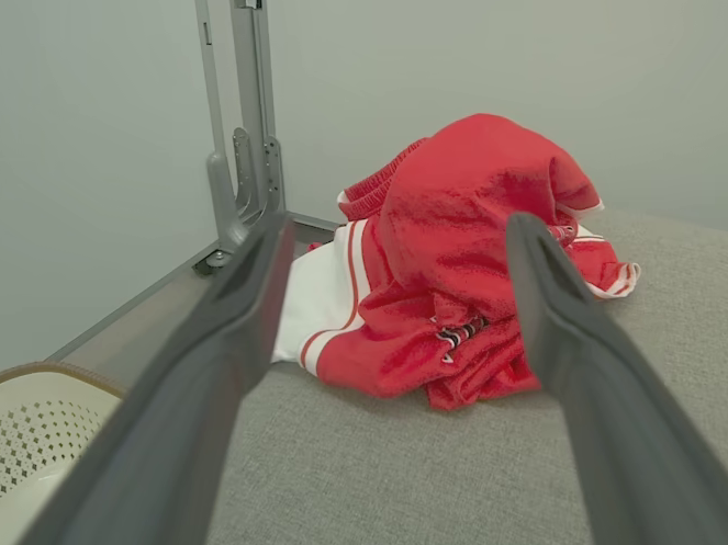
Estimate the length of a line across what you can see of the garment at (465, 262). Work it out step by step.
Physical size ≈ 18.5 cm
Edge pixels: (346, 386), (569, 156)
Size in the image = √((569 − 346)² + (386 − 156)²) = 320 px
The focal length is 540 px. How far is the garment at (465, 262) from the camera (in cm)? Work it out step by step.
Depth = focal length × physical size ÷ size in the image = 540 × 18.5 ÷ 320 = 31.2 cm
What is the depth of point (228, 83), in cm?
94.7
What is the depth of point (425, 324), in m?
0.31
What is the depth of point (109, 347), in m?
0.83
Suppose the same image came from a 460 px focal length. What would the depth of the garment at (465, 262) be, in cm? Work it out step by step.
Depth = focal length × physical size ÷ size in the image = 460 × 18.5 ÷ 320 = 26.6 cm
